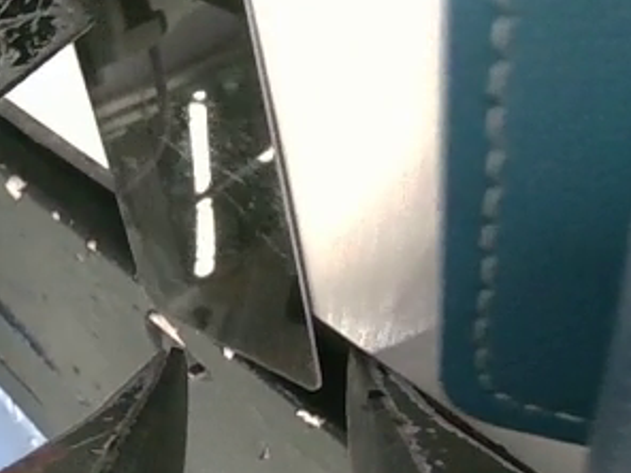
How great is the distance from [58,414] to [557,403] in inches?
8.92

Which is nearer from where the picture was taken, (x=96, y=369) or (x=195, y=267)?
(x=195, y=267)

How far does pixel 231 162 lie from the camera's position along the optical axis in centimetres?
13.6

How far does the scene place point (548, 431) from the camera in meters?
0.07

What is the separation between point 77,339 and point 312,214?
0.12m

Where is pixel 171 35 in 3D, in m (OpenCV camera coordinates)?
(-0.023, -0.032, 0.132)

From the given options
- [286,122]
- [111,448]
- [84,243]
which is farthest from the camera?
[84,243]

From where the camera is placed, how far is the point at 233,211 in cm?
14.2

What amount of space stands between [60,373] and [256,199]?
0.444ft

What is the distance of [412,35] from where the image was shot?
96 millimetres

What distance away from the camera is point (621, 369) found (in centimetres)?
4.7

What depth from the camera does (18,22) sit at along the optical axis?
0.369 ft

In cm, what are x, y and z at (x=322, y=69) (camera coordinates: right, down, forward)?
(0.1, -2.2, 11.0)

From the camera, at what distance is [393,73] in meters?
0.10

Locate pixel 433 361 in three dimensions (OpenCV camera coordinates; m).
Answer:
(0.017, 0.018, 0.121)

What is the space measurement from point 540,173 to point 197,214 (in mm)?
105

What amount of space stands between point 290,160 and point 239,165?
0.043 feet

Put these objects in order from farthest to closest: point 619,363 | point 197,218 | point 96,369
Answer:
point 96,369 > point 197,218 > point 619,363

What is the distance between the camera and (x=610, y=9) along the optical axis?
4.3 centimetres

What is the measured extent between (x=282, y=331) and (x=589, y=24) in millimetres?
108

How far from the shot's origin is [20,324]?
25.4 centimetres

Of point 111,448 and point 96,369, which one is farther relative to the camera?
point 96,369
